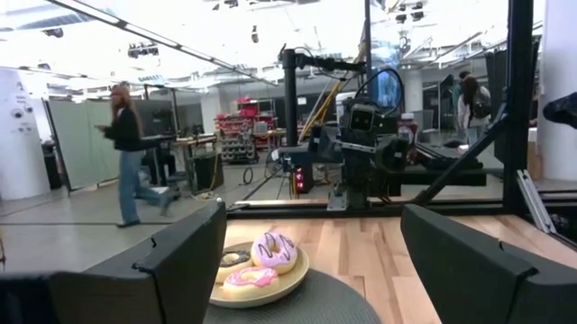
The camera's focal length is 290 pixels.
Tell me how far into the scene the spot at (397, 18) sits, measured from the camera. Use feet. Format: JSON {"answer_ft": 6.3}
Please tell me the depth of the spot at (295, 18) as seen from the camera. Use feet. Format: JSON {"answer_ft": 7.2}
checking depth order, the spot at (56, 117) or the spot at (309, 21) nearer the camera? Format: JSON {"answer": "spot at (309, 21)"}
whats closer to the camera the spot at (540, 159) or the spot at (245, 38)
Format: JSON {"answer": "spot at (540, 159)"}
